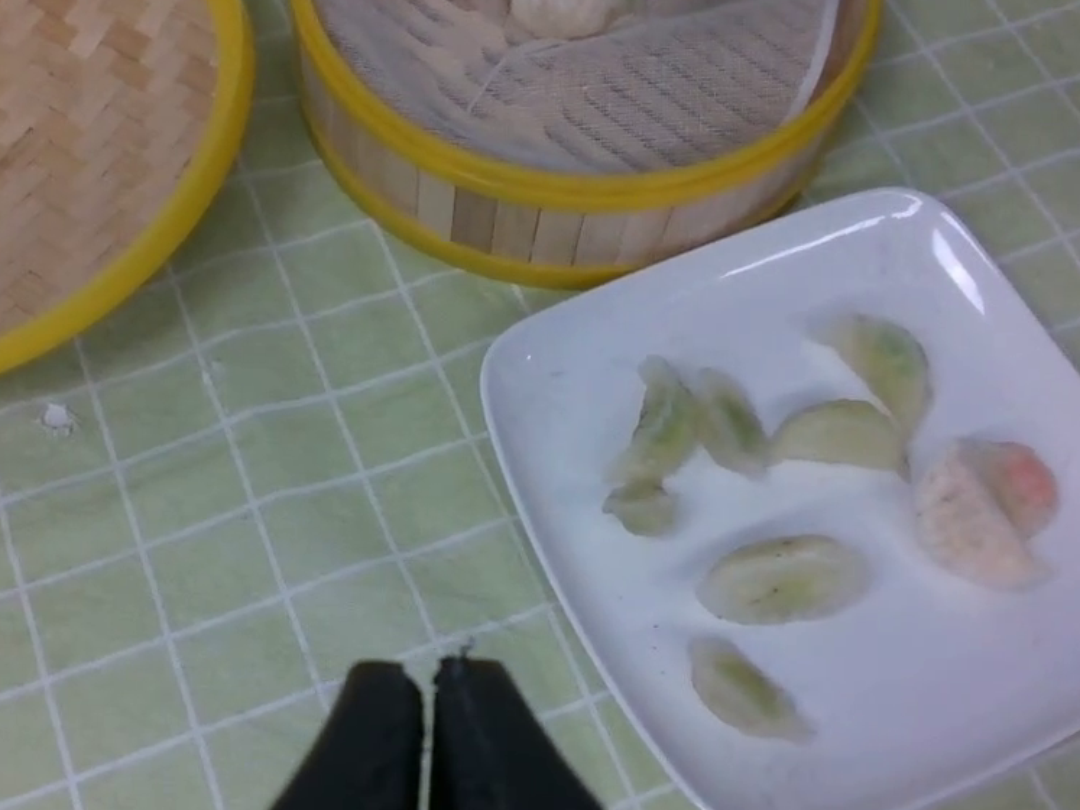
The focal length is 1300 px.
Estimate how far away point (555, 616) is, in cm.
50.9
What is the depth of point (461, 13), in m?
0.607
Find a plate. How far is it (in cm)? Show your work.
Pixel: (953, 673)
Opposite edges: (707, 246), (992, 774)
Size in pixels = √((992 − 707)² + (774 − 246)²) = 600 px
Actual size ≈ 23.7 cm
Distance from the camera = focal length × actual size ÷ size in pixels = 1300 × 23.7 ÷ 600 = 51.4 cm
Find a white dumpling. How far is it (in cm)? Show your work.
Pixel: (787, 579)
Opposite edges: (699, 590), (870, 570)
Size in pixels = √((870 − 699)² + (590 − 570)²) = 172 px
Actual size ≈ 7.0 cm
Distance from the camera = focal length × actual size ÷ size in pixels = 1300 × 7.0 ÷ 172 = 52.9 cm
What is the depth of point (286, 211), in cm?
59.4
